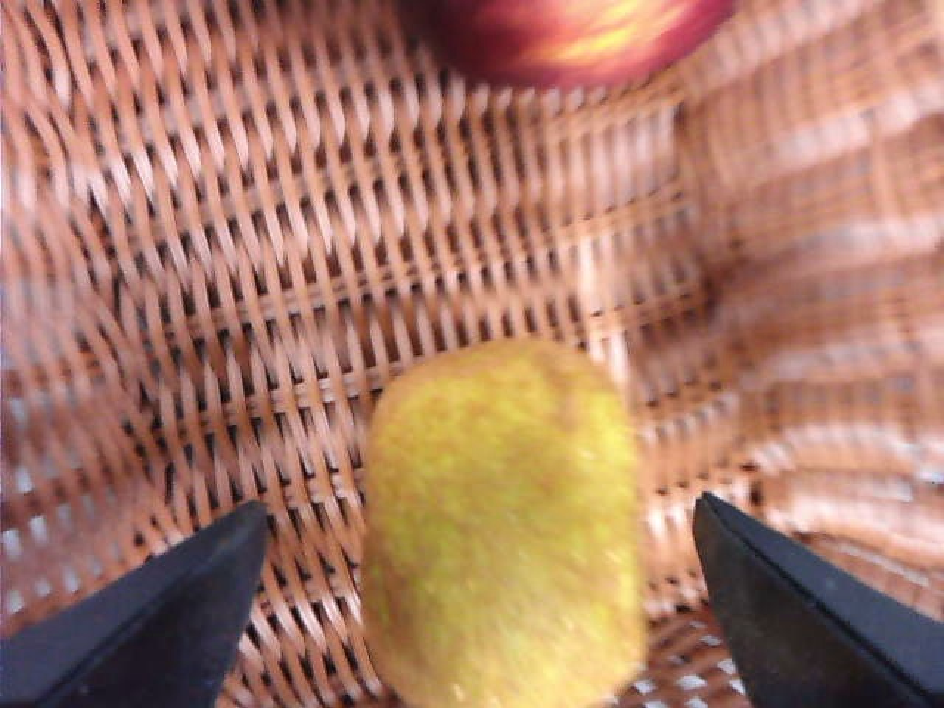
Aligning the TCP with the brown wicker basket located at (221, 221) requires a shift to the left.
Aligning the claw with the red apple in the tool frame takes 1.3 centimetres to the right and 8.2 centimetres up.
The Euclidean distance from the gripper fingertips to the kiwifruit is 1.8 centimetres.
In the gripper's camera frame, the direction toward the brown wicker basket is up.
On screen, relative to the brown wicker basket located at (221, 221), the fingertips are lower.
